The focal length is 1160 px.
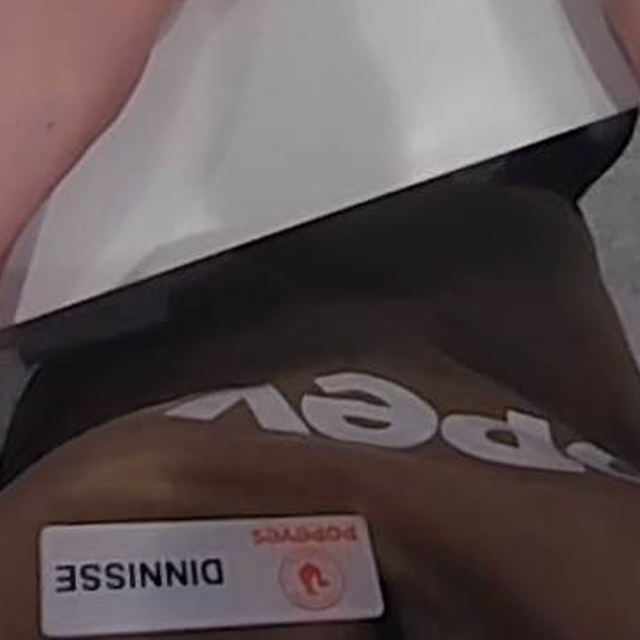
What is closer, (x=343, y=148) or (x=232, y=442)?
(x=232, y=442)

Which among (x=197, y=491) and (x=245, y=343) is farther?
(x=245, y=343)

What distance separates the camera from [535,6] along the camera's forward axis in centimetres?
35.8

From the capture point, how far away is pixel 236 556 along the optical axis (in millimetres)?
265

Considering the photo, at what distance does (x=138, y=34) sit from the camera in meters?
0.288

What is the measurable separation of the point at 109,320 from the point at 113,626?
1.109 feet

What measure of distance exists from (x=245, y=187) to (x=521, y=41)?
0.098m

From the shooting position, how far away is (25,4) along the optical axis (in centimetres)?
27.7

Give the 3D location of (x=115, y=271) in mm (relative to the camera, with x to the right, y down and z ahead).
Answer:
(-67, -16, 375)

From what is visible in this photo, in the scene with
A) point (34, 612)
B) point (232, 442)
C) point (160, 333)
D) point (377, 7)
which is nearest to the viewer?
point (34, 612)

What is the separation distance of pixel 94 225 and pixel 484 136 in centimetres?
12.8

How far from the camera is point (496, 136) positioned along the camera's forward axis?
36.5 centimetres

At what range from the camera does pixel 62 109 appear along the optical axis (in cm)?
27.8

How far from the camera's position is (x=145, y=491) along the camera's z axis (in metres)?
0.266

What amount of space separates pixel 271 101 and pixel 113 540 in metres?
0.158

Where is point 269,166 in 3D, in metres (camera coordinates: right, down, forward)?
(-0.016, -0.049, 0.366)

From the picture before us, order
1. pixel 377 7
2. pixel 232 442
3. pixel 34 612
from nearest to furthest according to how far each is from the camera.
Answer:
pixel 34 612 < pixel 232 442 < pixel 377 7

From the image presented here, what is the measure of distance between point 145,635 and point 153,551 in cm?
2.0

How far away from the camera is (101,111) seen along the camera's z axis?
0.286 metres

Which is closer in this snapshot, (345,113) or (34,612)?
(34,612)

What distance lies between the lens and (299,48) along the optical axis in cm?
35.7

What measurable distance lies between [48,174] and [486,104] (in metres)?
0.148

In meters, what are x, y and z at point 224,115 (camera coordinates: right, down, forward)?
(-0.030, -0.065, 0.361)
